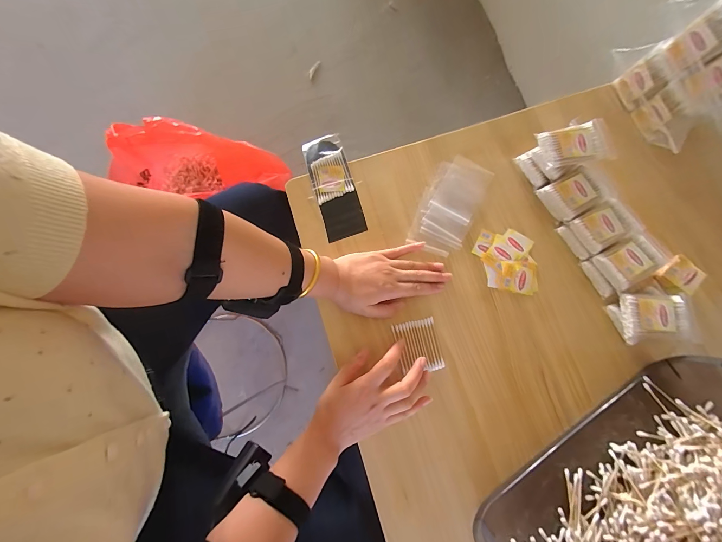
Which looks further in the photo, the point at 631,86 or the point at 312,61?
the point at 312,61

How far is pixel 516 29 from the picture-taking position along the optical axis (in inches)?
52.41

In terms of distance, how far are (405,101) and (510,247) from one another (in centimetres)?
85.1

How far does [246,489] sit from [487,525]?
11.55 inches

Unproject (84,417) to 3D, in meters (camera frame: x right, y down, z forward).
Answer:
(-0.161, 0.085, 0.181)

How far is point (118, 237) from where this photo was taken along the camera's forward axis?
0.200 meters

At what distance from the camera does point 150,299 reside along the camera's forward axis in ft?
0.794

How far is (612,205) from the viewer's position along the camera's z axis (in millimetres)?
447

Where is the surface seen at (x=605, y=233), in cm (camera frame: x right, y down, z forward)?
(34.2, -5.3, 43.6)

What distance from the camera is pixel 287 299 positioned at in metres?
0.366

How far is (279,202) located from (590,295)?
0.512 m

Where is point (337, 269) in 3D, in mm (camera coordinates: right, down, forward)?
(-32, -3, 430)

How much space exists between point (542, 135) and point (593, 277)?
0.720 feet

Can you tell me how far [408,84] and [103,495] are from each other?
4.070ft

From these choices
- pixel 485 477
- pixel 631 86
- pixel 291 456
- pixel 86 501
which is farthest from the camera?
pixel 631 86

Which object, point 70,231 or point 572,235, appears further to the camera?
point 572,235

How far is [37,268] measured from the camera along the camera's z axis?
164 millimetres

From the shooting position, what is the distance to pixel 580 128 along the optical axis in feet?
1.483

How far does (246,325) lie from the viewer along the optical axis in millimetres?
950

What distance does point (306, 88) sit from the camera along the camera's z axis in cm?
111.6

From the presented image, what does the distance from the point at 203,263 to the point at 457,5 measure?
1269mm

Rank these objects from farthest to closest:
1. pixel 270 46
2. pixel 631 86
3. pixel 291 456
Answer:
pixel 270 46
pixel 631 86
pixel 291 456

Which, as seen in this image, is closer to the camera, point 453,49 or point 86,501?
point 86,501
